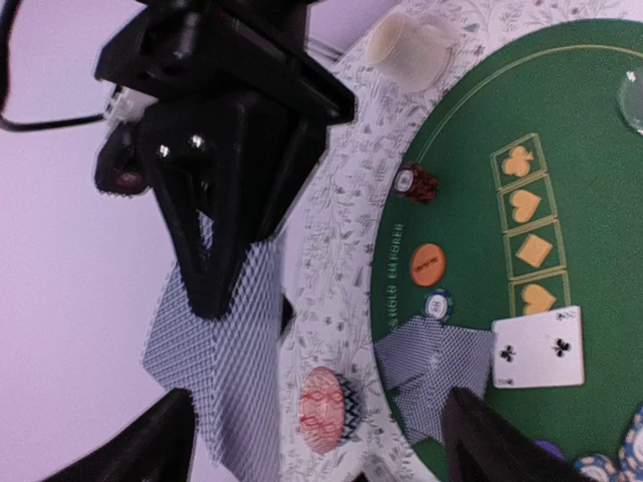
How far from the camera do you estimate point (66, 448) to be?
41.1 centimetres

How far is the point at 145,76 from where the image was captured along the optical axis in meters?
0.10

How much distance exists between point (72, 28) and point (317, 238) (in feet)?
2.32

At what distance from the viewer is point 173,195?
12.1cm

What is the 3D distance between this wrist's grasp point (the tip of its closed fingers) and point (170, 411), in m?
0.04

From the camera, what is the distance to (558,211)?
0.24 metres

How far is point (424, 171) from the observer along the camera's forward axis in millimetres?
375

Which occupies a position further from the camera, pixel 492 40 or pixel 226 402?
pixel 492 40

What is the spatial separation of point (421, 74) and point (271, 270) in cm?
40.7

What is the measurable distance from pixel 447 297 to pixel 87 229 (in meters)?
0.57

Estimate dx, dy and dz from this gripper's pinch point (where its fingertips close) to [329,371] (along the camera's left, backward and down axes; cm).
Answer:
(-1.2, -31.2, 11.7)

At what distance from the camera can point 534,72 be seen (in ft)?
0.92

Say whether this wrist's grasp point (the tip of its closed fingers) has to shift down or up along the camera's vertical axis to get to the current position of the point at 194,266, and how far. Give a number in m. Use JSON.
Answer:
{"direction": "up", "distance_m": 0.041}

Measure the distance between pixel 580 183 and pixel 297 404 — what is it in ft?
1.79

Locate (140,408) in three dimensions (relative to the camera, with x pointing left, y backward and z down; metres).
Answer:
(0.315, -0.497, 0.304)

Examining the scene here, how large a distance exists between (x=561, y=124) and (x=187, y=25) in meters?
0.32

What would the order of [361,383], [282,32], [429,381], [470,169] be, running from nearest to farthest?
[282,32] → [429,381] → [470,169] → [361,383]

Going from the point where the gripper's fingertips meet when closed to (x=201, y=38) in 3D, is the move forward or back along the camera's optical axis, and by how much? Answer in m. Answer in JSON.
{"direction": "back", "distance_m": 0.018}

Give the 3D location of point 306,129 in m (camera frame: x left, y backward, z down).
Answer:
(0.004, -0.117, -0.038)

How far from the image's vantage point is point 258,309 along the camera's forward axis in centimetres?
11.9

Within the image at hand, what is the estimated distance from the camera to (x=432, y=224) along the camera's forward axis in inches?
15.11

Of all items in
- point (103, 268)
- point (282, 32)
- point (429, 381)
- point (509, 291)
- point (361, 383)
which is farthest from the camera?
point (103, 268)

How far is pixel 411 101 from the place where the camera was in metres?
0.47

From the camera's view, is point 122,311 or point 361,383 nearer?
point 361,383

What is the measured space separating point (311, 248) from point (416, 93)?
1.122ft

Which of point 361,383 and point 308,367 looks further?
point 308,367

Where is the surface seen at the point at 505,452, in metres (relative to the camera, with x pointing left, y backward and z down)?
(-0.044, -0.061, 0.051)
